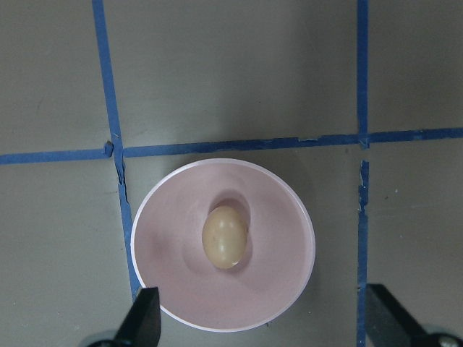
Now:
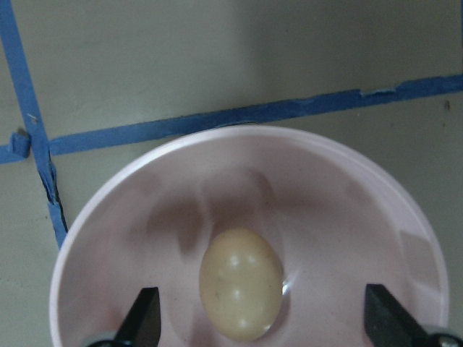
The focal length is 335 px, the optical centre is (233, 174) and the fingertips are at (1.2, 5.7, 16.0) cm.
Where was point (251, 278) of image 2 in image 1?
[230, 234]
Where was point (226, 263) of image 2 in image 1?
[217, 225]
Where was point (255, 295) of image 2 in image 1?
[231, 244]
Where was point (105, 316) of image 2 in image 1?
[154, 250]
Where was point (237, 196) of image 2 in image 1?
[226, 190]
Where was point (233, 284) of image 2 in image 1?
[220, 237]
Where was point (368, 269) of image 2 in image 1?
[289, 238]
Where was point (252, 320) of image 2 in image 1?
[228, 258]
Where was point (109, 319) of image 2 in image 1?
[155, 252]
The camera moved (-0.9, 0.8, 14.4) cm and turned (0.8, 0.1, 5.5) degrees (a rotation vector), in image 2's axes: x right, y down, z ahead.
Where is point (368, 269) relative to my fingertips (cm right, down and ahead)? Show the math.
Match in image 1: (289, 238)
Lens distortion: small
Corrected for the turn = (289, 238) rotated by (-0.8, -0.1, -5.5) degrees = (295, 237)
Shift in x = 295 - 368 = -73 px
Pixels from centre = 295 - 233 = 62 px
Depth = (focal length * move right - pixels from centre * move ahead) / shift = (335 * (-0.9) - 62 * 14.4) / (-73) = (-301.5 - 892.8) / (-73) = -1194.3 / (-73) = 16.4 cm
Right of the camera = (x - centre x) * depth / focal length = (368 - 233) * 16.4 / 335 = 6.6 cm
Down from the camera = (y - centre y) * depth / focal length = (269 - 174) * 16.4 / 335 = 4.7 cm
Offset = (right, down, depth) - fingertips = (6.6, 4.7, 16.4) - (1.2, 5.7, 16.0) = (5.4, -1.0, 0.4) cm
Between the fingers? no
